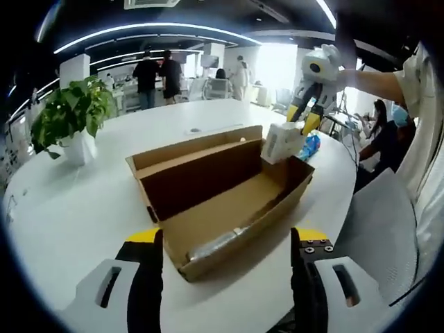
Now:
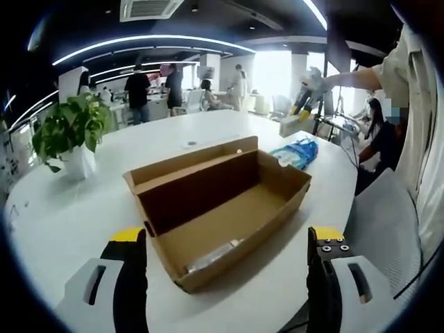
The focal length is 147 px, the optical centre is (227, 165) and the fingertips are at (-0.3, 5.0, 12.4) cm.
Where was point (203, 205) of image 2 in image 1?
[206, 192]
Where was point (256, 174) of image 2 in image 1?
[259, 163]
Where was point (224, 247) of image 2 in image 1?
[227, 235]
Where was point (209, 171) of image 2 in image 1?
[212, 158]
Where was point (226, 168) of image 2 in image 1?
[229, 156]
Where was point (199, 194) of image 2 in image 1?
[202, 180]
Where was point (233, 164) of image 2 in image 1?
[236, 152]
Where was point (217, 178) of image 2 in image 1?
[221, 165]
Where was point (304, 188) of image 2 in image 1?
[306, 179]
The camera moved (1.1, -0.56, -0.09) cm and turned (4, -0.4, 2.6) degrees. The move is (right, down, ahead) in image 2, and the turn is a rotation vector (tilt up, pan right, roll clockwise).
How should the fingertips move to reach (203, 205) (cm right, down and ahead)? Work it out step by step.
Match in image 1: (206, 192)
Lens distortion: small
Corrected for the turn = (206, 192) rotated by (-4, 0.4, -2.6) degrees = (208, 204)
Shift in x = 208 - 203 = 5 px, too small to triangulate
Depth by eye ~ 29.8 cm
Right of the camera ~ -5.0 cm
Down from the camera ~ 8.5 cm
From the fingertips = (right, down, depth) - fingertips = (-5.0, 8.5, 29.8) - (-0.3, 5.0, 12.4) = (-4.7, 3.5, 17.4) cm
Is that point where the fingertips would close? no
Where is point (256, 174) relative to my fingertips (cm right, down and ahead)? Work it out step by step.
Match in image 1: (259, 163)
Lens distortion: small
Corrected for the turn = (259, 163) rotated by (-4, 0.4, -2.6) degrees = (260, 172)
Shift in x = 260 - 256 = 4 px, too small to triangulate
Depth by eye ~ 37.8 cm
Right of the camera ~ 7.6 cm
Down from the camera ~ 2.4 cm
From the fingertips = (right, down, depth) - fingertips = (7.6, 2.4, 37.8) - (-0.3, 5.0, 12.4) = (7.9, -2.6, 25.4) cm
Is that point where the fingertips would close? no
